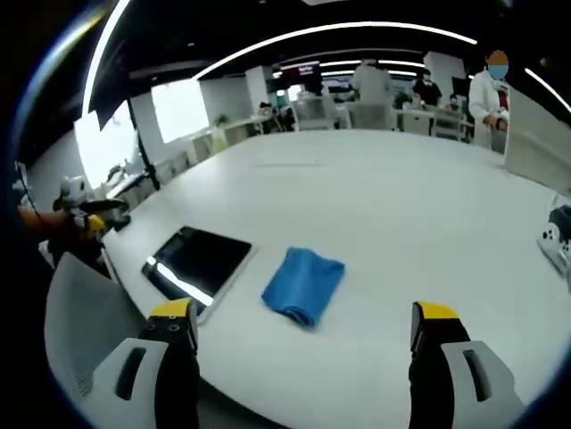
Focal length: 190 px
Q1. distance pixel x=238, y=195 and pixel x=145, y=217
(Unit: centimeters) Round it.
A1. It's about 39 centimeters.

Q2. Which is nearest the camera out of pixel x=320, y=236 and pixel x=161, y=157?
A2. Pixel x=320, y=236 is nearer the lens.

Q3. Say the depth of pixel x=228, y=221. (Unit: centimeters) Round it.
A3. Looks like 39 centimeters.

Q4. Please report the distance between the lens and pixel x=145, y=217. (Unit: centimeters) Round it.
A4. About 52 centimeters.

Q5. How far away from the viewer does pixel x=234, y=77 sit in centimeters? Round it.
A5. The depth is 530 centimeters.

